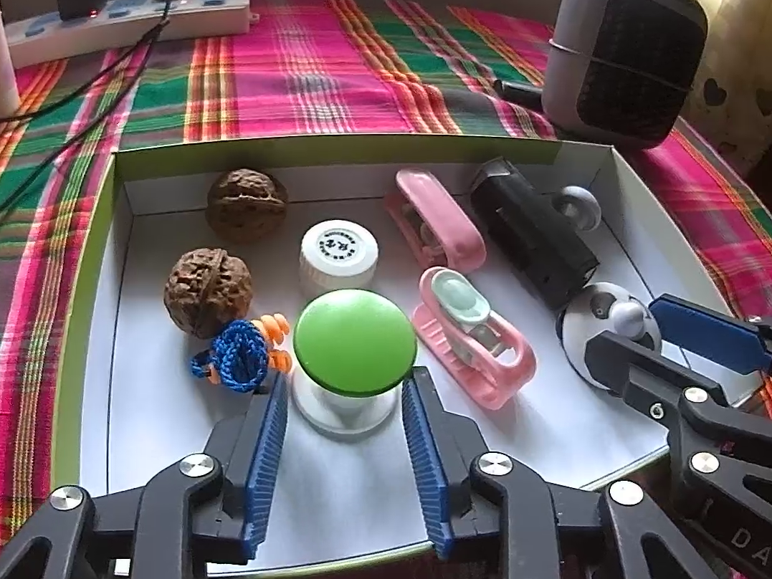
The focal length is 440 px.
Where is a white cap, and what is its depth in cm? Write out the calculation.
Position in the image: (340, 254)
Edge pixels: (299, 262), (378, 248)
Span in the image = √((378 - 299)² + (262 - 248)²) = 80 px
Real span ≈ 2.8 cm
Distance = focal length × real span / span in the image = 440 × 2.8 / 80 = 15.4 cm
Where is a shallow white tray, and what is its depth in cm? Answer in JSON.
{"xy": [642, 218], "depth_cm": 18.4}
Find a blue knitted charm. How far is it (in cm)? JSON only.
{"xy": [234, 357], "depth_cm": 12.3}
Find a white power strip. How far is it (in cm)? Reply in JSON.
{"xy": [129, 20], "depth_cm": 28.6}
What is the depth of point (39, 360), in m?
0.131
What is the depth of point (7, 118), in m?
0.216
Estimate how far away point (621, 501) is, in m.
0.061
